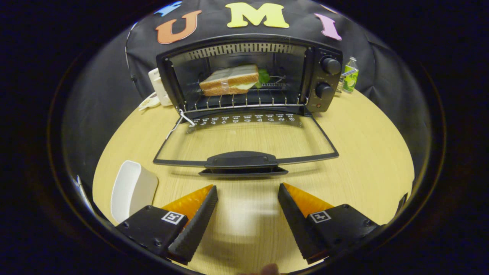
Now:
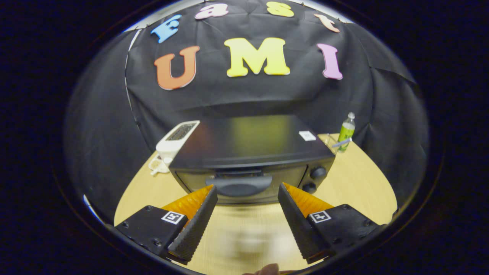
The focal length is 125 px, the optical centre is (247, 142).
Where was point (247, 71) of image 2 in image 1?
[247, 23]
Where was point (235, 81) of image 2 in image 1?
[234, 31]
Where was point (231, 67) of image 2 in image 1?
[231, 21]
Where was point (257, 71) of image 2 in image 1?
[257, 23]
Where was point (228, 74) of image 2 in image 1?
[228, 25]
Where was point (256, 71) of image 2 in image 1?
[255, 24]
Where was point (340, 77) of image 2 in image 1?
[339, 38]
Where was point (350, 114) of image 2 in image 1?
[352, 58]
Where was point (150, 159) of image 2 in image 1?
[141, 103]
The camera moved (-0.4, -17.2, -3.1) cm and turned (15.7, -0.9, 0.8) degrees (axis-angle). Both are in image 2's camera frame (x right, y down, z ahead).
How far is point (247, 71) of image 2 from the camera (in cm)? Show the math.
Match in image 1: (247, 23)
Lens distortion: too large to triangulate
Depth by eye ~ 52.2 cm
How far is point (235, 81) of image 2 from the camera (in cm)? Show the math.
Match in image 1: (234, 31)
Lens distortion: too large to triangulate
Depth by eye ~ 54.7 cm
